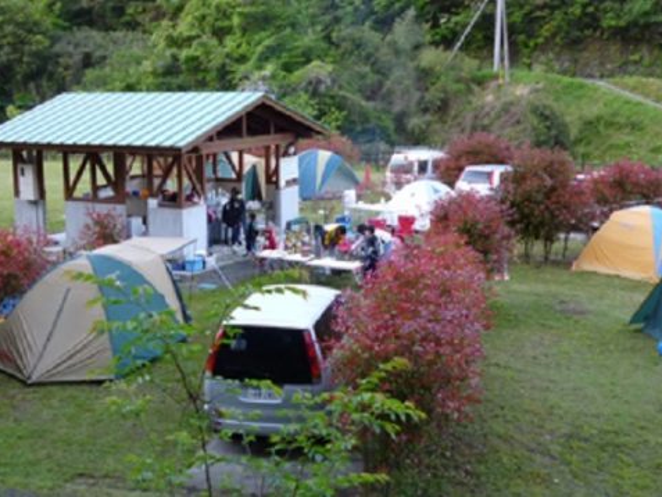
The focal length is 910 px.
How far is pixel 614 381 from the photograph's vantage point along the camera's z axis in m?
10.9

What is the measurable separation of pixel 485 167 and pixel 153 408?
16464mm

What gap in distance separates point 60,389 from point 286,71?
122 ft

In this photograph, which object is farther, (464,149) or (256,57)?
(256,57)

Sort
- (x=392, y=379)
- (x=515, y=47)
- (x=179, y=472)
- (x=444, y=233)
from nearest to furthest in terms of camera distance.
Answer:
(x=179, y=472) < (x=392, y=379) < (x=444, y=233) < (x=515, y=47)

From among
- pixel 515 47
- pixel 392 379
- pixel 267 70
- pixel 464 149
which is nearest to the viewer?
pixel 392 379

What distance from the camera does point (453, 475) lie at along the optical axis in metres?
7.73

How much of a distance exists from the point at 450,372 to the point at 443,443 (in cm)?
153

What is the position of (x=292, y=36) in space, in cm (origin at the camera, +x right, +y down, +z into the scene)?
(-197, -1067, 4604)

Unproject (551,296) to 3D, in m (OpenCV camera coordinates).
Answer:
(3.67, 0.80, 15.72)

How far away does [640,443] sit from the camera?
887 centimetres

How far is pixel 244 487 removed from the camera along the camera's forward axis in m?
7.16

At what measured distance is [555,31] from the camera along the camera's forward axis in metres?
49.2

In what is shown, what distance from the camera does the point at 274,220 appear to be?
19367 mm

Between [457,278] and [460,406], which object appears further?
[457,278]

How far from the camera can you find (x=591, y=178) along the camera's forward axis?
20761 mm

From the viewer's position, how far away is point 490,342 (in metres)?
12.5

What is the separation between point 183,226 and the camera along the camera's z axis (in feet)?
52.2

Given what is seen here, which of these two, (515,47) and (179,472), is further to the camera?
(515,47)

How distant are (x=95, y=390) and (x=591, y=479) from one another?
5.08 m

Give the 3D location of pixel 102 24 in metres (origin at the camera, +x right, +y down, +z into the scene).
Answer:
(-14.53, -14.27, 56.92)

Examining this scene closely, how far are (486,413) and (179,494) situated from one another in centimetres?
357

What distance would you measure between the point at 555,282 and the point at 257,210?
20.4 ft
